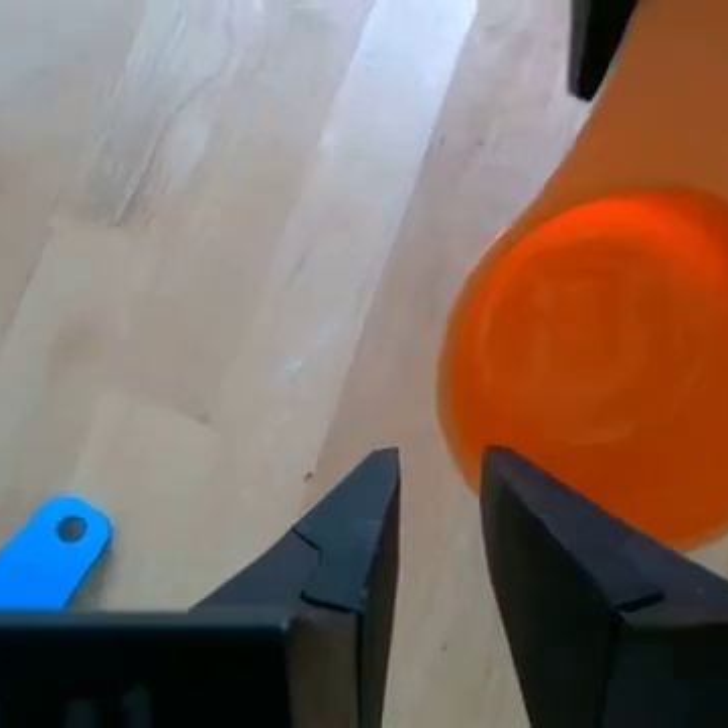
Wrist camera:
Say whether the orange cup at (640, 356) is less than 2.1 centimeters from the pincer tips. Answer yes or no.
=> no
